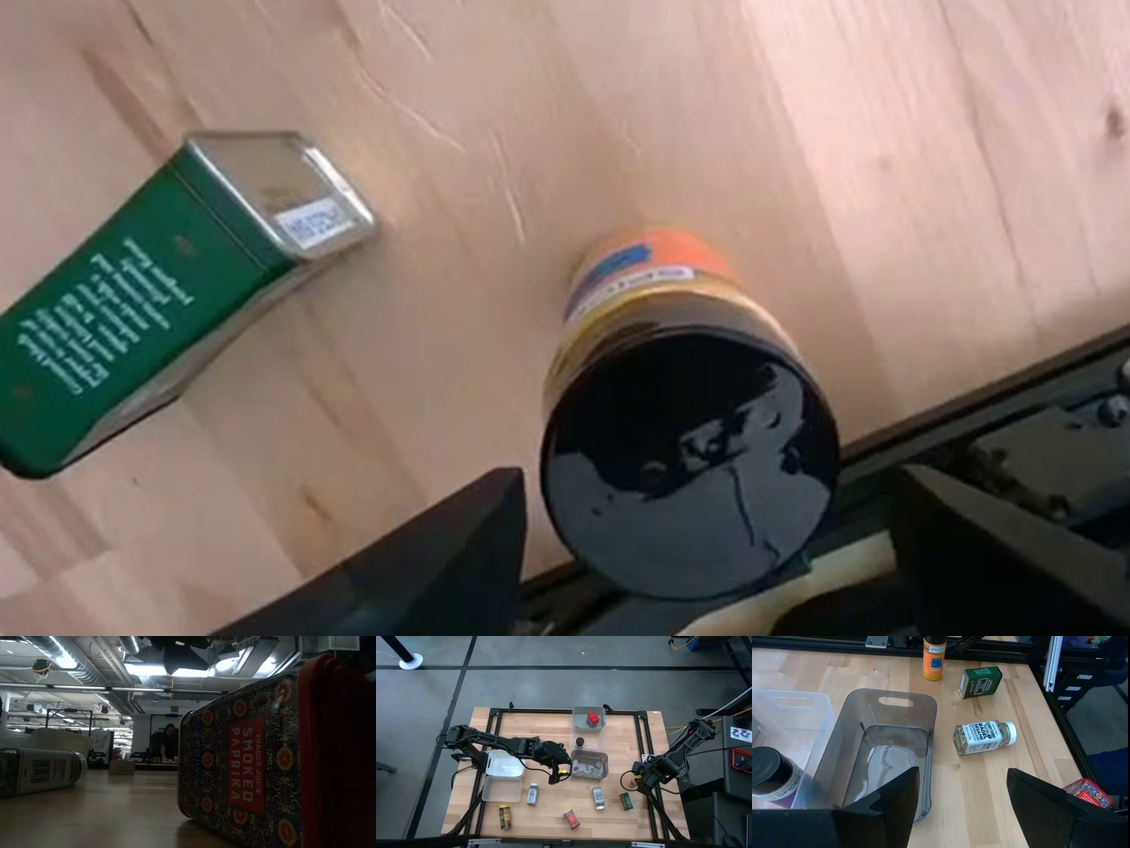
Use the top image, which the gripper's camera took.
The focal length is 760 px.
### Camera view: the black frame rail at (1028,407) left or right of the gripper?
Right.

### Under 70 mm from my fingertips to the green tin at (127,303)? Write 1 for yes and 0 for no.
0

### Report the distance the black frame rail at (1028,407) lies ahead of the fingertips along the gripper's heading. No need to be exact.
10 cm.

